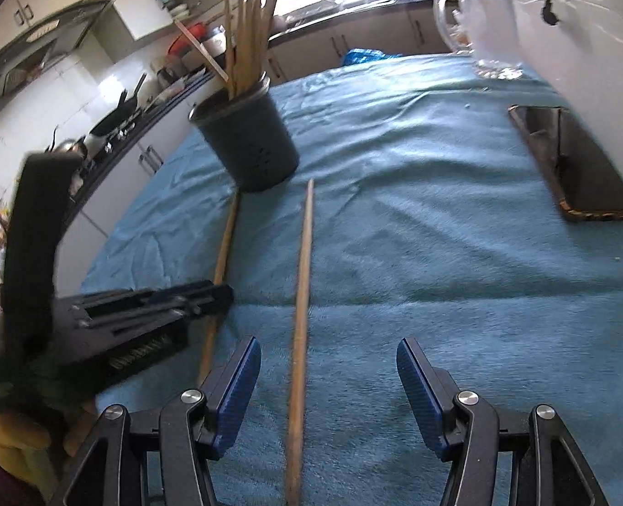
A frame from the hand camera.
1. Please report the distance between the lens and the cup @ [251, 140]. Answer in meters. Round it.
0.23m
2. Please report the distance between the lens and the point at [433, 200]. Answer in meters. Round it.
0.18m
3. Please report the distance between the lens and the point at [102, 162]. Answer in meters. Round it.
0.95m
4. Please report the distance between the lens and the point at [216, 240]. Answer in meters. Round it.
0.26m
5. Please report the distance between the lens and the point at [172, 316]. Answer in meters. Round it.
0.12m
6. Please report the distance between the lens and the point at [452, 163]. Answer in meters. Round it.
0.20m
